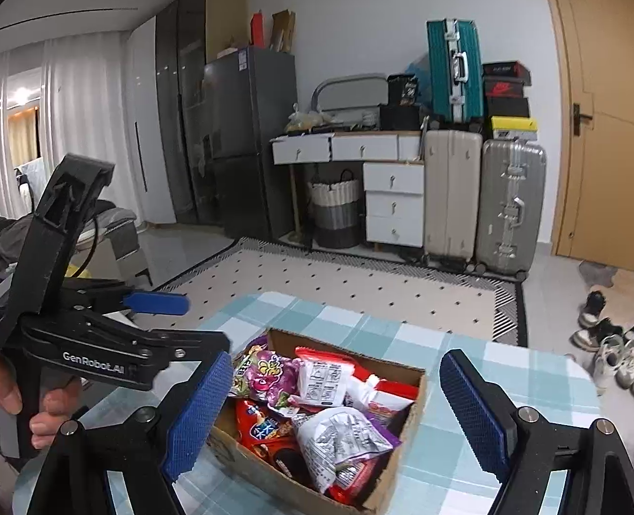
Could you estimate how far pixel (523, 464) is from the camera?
Around 4.6 cm.

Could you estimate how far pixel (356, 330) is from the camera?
Around 49.5 cm.

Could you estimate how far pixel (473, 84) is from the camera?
Around 125.0 cm.

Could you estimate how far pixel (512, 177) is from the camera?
Around 126.6 cm.

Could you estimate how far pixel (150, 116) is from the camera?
Around 246.7 cm.

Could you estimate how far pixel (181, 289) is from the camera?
Around 172.0 cm.

